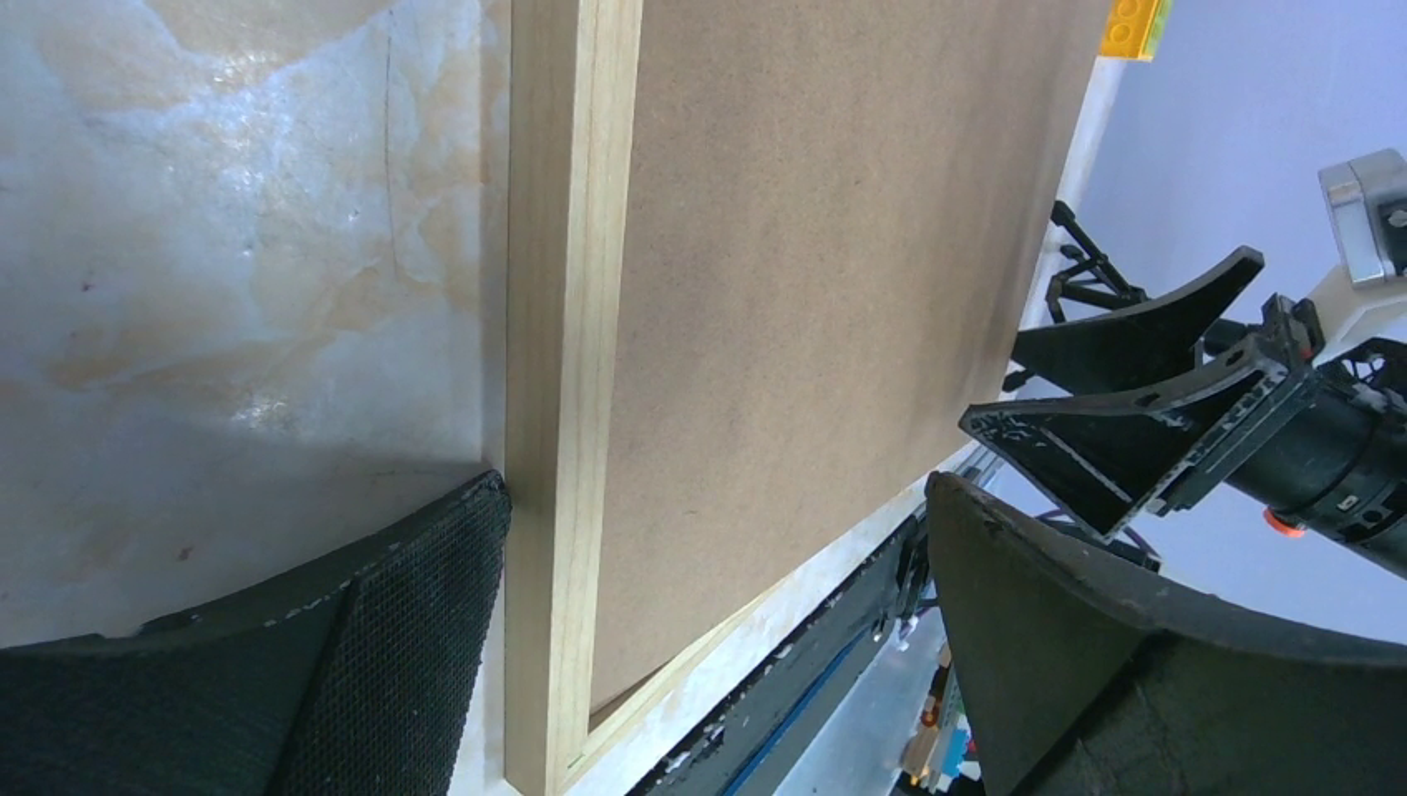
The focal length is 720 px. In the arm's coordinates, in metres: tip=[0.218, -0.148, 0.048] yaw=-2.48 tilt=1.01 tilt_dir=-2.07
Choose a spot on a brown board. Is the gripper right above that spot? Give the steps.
Brown board: at (856, 123)
Going straight down, the gripper lands at: (604, 444)
Error right in the picture ≈ 0.114 m
Error up in the picture ≈ 0.056 m
Picture right, in the arm's axes = (cos(yaw), sin(yaw)) = (cos(-2.48), sin(-2.48)) = (-0.789, -0.614)
Picture up, in the arm's axes = (-sin(yaw), cos(yaw)) = (0.614, -0.789)
Move = error right * picture right + error up * picture up = 0.114 * (-0.789, -0.614) + 0.056 * (0.614, -0.789) = (-0.056, -0.114) m
Target = tip + move = (0.218, -0.148) + (-0.056, -0.114) = (0.162, -0.262) m
Length of the move = sqrt((-0.056)^2 + (-0.114)^2) = 0.127 m
Lined up (within 0.02 m)? 0.127 >= 0.02, so no
